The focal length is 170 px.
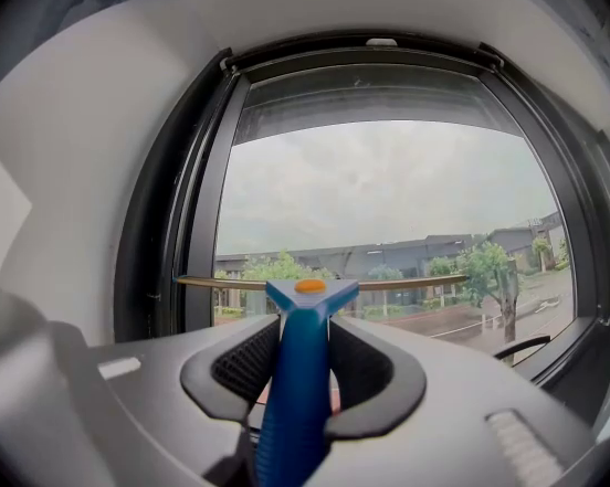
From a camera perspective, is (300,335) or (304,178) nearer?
(300,335)

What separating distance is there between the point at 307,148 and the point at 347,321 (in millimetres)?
331

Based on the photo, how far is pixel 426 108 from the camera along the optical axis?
0.274m

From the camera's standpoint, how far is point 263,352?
0.265 feet

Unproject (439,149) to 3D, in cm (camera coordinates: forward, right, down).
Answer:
(25.8, 27.8, -19.1)

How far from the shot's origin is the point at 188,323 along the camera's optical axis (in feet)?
0.612

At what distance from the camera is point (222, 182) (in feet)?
0.929

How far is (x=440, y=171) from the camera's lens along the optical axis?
0.254m

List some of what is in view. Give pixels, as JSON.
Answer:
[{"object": "pane", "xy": [391, 188]}, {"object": "blade", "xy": [380, 285]}]

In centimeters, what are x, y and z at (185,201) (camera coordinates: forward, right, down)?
(20.1, -16.9, -5.8)

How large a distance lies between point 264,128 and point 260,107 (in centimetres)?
9.0

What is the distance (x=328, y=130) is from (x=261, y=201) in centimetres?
21.1

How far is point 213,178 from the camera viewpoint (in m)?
0.256

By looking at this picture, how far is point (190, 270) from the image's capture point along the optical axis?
0.665 feet

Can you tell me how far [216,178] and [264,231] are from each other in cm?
13.0

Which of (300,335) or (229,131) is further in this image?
(229,131)

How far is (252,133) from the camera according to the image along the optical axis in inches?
13.76
